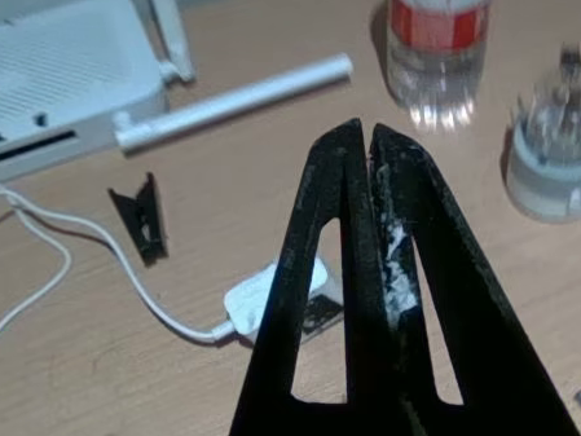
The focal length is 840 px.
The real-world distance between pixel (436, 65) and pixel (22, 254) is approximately 28.5 cm.
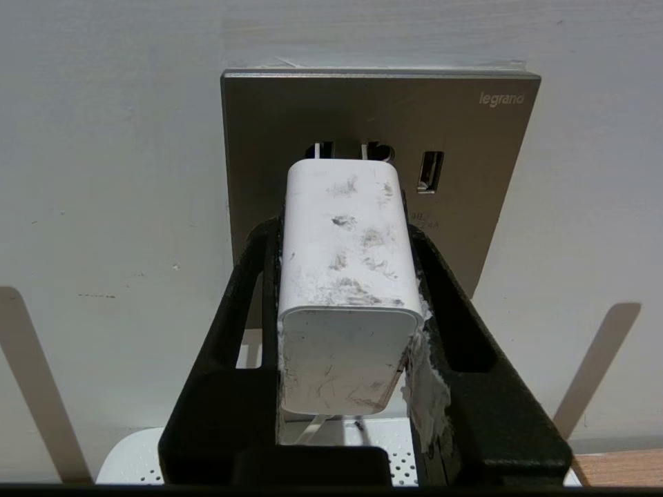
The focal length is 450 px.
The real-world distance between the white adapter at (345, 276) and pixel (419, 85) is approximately 6.0 cm.
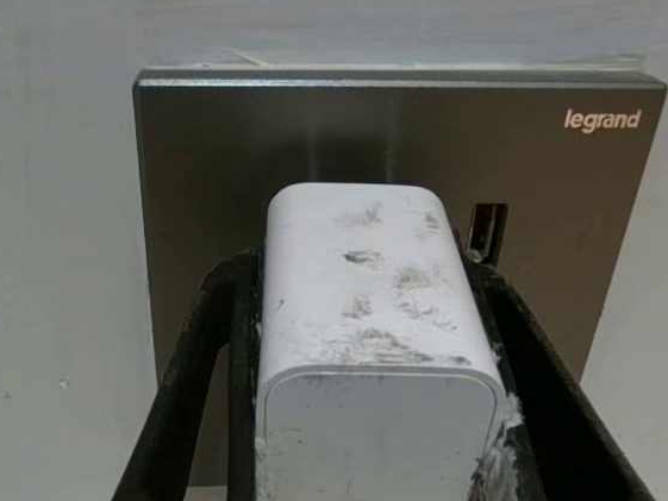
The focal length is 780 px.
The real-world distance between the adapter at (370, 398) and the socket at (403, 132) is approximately 5.6 cm.
